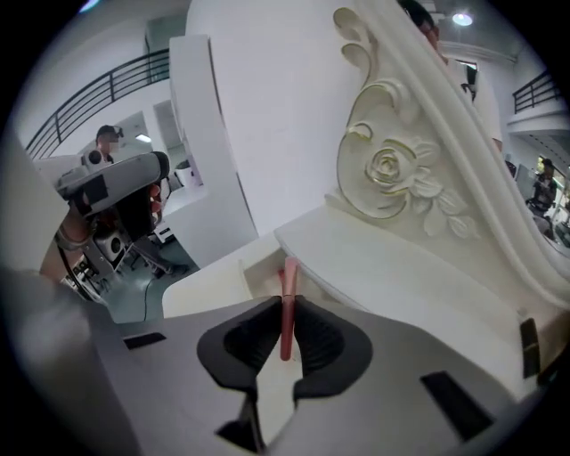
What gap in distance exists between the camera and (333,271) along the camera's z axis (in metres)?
0.145

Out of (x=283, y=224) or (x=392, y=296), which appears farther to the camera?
(x=283, y=224)

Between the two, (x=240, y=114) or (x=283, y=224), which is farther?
(x=240, y=114)

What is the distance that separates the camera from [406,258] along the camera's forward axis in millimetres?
138

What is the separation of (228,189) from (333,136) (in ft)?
2.872

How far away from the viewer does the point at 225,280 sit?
0.263 metres

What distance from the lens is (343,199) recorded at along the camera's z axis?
0.733 ft

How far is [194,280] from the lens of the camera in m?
0.272

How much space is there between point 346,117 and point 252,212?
87.1cm

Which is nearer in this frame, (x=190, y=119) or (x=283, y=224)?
(x=283, y=224)

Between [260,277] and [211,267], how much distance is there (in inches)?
6.46

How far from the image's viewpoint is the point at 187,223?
83.5 cm

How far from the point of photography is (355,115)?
0.449 ft

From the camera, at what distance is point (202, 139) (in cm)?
68.1

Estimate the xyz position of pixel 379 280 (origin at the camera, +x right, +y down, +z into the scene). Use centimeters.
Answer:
(10.1, 5.5, 12.4)

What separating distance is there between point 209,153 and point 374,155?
95.9 centimetres

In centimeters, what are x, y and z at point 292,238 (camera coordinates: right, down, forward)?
(0.8, 1.3, 20.2)

